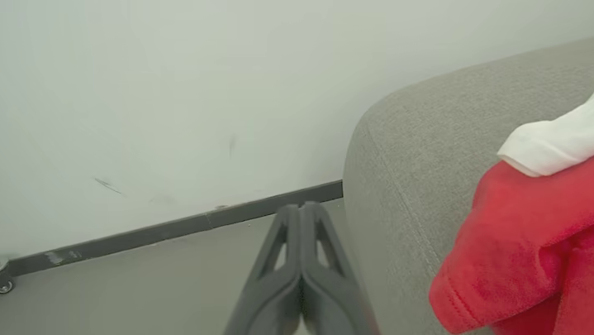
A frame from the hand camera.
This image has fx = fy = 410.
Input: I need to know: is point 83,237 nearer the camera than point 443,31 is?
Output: No.
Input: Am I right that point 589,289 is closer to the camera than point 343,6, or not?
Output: Yes.
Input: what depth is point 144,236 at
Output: Somewhere near 916 mm.
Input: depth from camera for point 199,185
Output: That's 867 mm.
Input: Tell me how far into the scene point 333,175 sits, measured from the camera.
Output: The camera is 885 mm from point 333,175.
